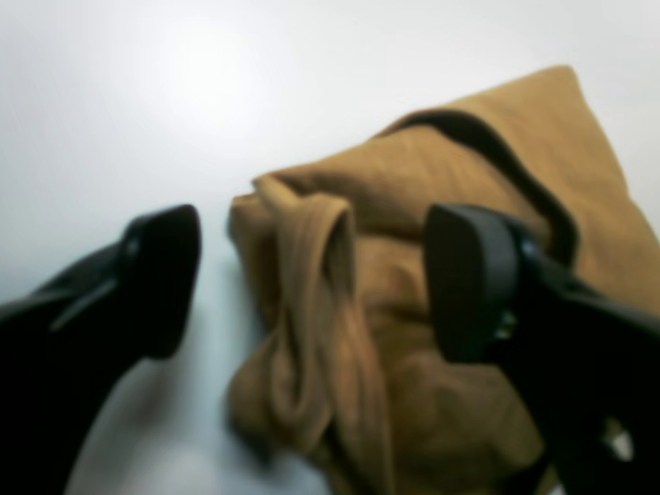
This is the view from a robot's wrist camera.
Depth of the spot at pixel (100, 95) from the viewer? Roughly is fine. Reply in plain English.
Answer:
The spot at pixel (100, 95) sits about 15 cm away.
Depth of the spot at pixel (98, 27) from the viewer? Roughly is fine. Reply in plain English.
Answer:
The spot at pixel (98, 27) sits about 15 cm away.
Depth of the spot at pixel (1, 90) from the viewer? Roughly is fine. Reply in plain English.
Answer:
The spot at pixel (1, 90) sits about 14 cm away.
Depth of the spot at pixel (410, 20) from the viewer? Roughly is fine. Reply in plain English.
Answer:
The spot at pixel (410, 20) sits about 20 cm away.
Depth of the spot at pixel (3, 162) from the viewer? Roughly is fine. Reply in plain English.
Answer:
The spot at pixel (3, 162) sits about 14 cm away.
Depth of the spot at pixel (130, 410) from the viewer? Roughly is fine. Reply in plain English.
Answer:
The spot at pixel (130, 410) sits about 15 cm away.
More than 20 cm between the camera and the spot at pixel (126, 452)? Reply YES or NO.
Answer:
NO
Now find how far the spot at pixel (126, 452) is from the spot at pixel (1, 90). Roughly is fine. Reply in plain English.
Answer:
roughly 15 cm
